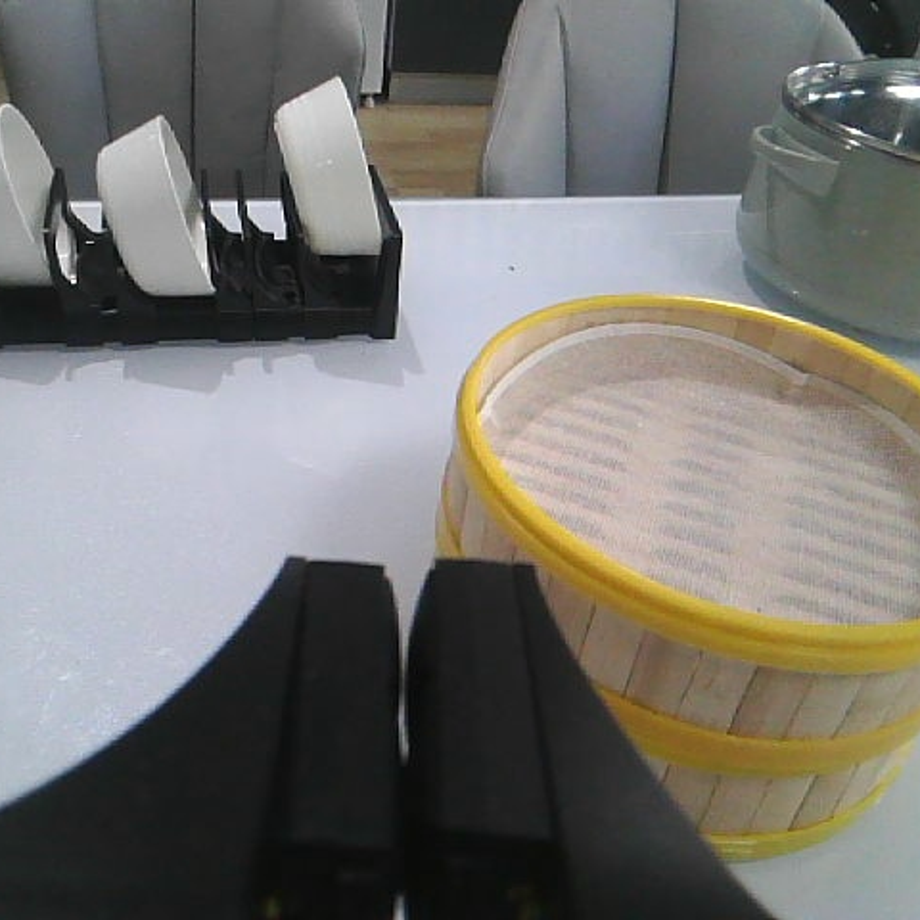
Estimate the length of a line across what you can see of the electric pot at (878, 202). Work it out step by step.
Real size ≈ 21.1 cm
Edge pixels: (876, 60), (876, 330)
Size in pixels = 330 − 60 = 270 px
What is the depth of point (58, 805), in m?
0.068
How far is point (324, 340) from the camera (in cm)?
64.6
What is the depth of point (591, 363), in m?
0.450
